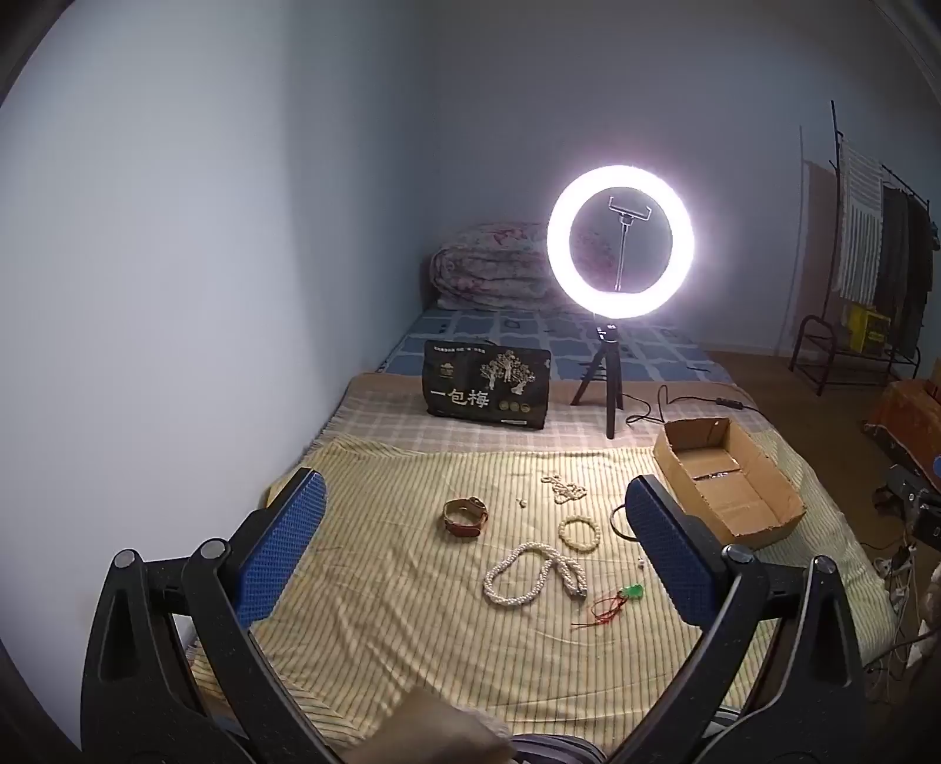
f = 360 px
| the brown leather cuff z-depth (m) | 0.467 |
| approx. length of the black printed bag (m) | 0.238 |
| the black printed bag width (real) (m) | 0.148 |
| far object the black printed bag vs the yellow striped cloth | black printed bag |
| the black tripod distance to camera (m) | 0.627 |
